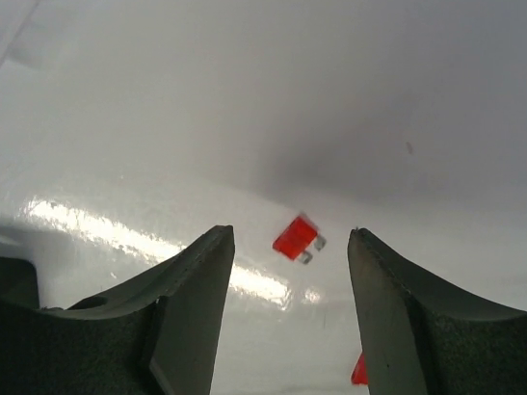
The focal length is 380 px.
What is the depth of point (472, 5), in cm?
14.1
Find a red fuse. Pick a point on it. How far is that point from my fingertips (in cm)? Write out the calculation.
Where the fingertips would meet: pixel (283, 235), depth ≈ 14.9 cm
Red fuse: pixel (293, 242), depth ≈ 17.4 cm
Ahead = object depth − fingertip depth = 17.4 − 14.9 = 2.5 cm
Right of the fingertips ≈ 0.4 cm
Down from the fingertips ≈ 0.6 cm
Distance = √(ahead² + right² + down²) = √(2.5² + 0.4² + 0.6²) = 2.6 cm
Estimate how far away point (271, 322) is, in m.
0.188
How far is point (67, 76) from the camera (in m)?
0.155
